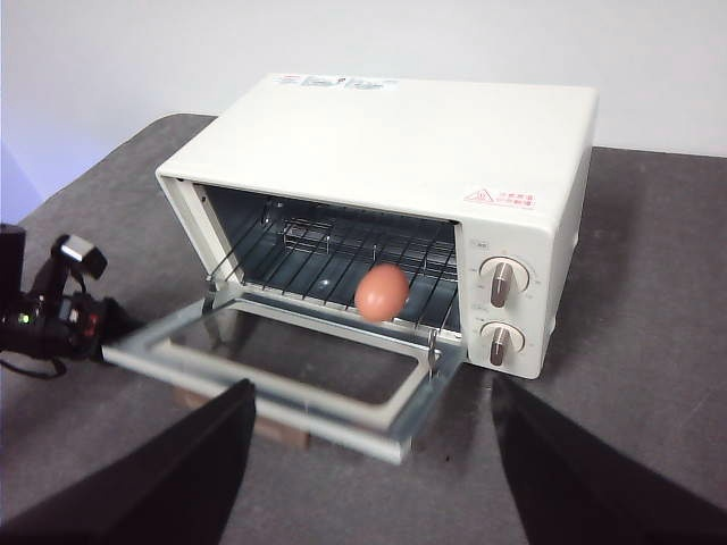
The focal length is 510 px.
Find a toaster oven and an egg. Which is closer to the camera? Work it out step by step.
Toaster oven: pixel (324, 178), depth ~ 42.1 cm
Egg: pixel (382, 292), depth ~ 46.6 cm
Depths: 42.1 < 46.6
Answer: toaster oven
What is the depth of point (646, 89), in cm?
66.9
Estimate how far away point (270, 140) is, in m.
0.48
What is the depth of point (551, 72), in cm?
69.7
